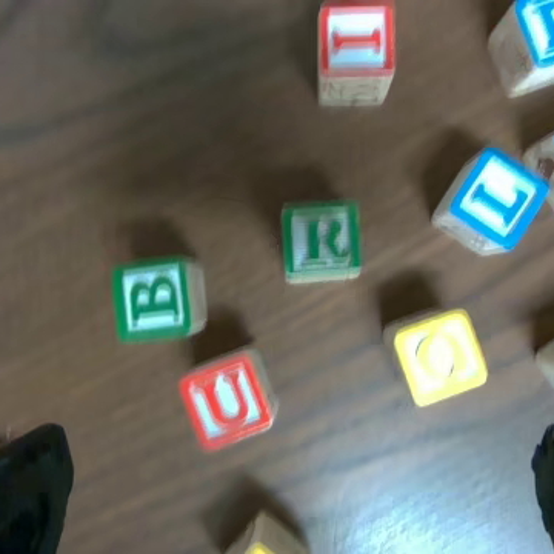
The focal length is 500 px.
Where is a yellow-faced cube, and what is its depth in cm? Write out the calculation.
Location: (433, 339)
Edges: (422, 314), (452, 396)
Apparent size = √((452 - 422)² + (396 - 314)²) = 87 px
Real size ≈ 3.4 cm
Depth = focal length × real size / apparent size = 500 × 3.4 / 87 = 19.5 cm
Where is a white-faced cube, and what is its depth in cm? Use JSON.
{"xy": [548, 36], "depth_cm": 19.5}
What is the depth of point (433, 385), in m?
0.193
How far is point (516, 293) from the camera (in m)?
0.223
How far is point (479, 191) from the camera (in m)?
0.194
